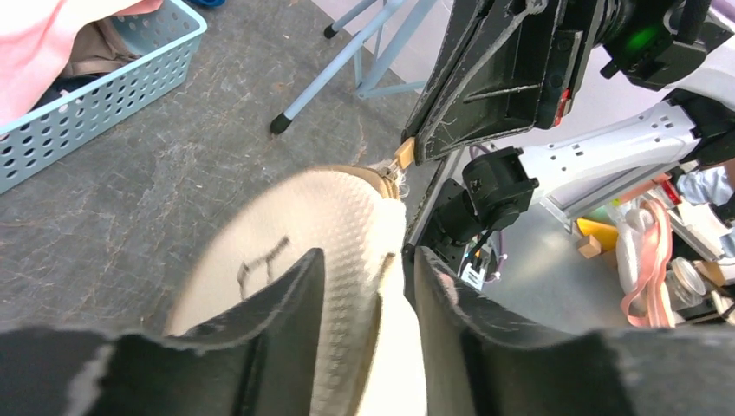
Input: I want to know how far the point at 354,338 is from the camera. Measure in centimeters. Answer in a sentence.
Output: In camera coordinates, the point at 354,338 has a depth of 12.6 centimeters.
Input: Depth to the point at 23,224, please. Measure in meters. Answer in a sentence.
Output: Measured from the camera, the point at 23,224 is 0.293 meters away.
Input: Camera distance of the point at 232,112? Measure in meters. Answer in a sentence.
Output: Measured from the camera, the point at 232,112 is 0.462 meters away.
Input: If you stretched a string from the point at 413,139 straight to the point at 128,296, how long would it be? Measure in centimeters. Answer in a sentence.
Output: The point at 128,296 lies at a distance from the point at 413,139 of about 27.7 centimeters.
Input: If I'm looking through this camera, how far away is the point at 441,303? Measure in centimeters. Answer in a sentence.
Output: The point at 441,303 lies at roughly 9.0 centimeters from the camera.
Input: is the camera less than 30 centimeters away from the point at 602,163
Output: No
